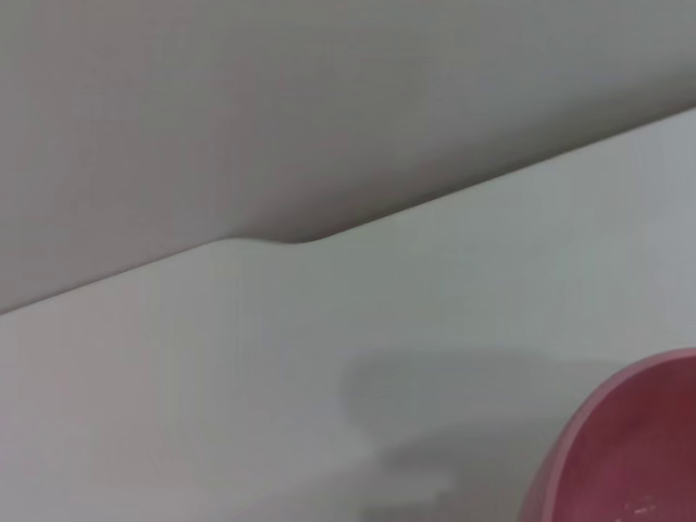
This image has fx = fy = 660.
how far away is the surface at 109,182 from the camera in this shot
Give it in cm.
32.2
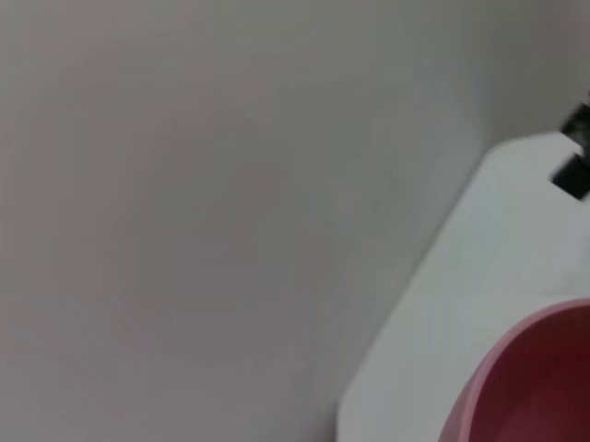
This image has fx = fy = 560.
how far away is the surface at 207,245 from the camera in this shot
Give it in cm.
38.8
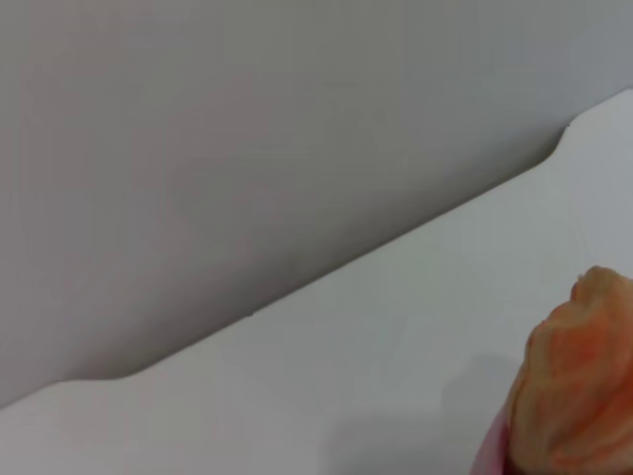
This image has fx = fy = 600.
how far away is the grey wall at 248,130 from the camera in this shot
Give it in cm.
32.2
